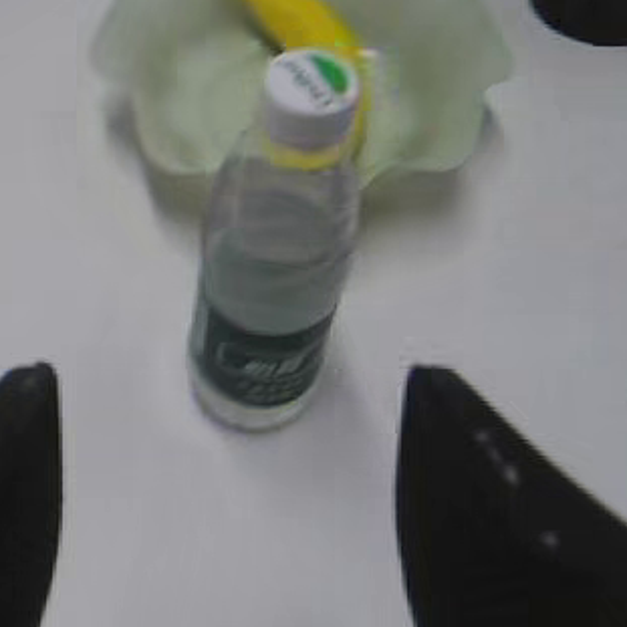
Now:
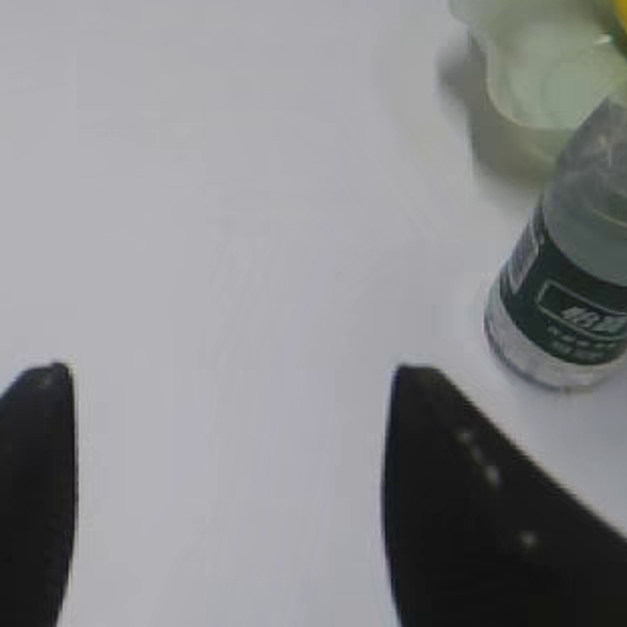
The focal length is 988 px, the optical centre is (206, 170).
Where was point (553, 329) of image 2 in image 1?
[242, 384]
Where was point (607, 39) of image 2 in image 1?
[257, 44]
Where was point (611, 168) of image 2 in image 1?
[245, 227]
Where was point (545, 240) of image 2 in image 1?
[208, 308]
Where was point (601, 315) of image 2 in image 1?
[278, 361]
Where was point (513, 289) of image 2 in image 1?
[199, 351]
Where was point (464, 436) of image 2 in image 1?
on the gripper
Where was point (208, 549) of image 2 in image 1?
out of view
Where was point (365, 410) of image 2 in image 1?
[88, 516]
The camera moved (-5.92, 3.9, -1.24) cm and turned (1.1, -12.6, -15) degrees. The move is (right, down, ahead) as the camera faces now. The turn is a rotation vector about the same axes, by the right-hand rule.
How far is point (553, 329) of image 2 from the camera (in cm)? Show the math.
Same point in image 1: (242, 384)
Lens distortion: small
Corrected for the turn = (242, 384) rotated by (-1.1, 12.6, 15) degrees = (401, 441)
Shift in x = 401 - 553 = -152 px
Pixels from centre = 401 - 206 = 195 px
Depth = (focal length × move right - pixels from centre × move ahead) / shift = (988 × (-5.92) - 195 × (-1.24)) / (-152) = (-5848.96 - (-241.8)) / (-152) = -5607.16 / (-152) = 36.9 cm
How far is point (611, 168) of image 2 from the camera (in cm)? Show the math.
Same point in image 1: (245, 227)
Lens distortion: small
Corrected for the turn = (245, 227) rotated by (-1.1, 12.6, 15) degrees = (446, 285)
Shift in x = 446 - 611 = -165 px
Pixels from centre = 446 - 206 = 240 px
Depth = (focal length × move right - pixels from centre × move ahead) / shift = (988 × (-5.92) - 240 × (-1.24)) / (-165) = (-5848.96 - (-297.6)) / (-165) = -5551.36 / (-165) = 33.6 cm
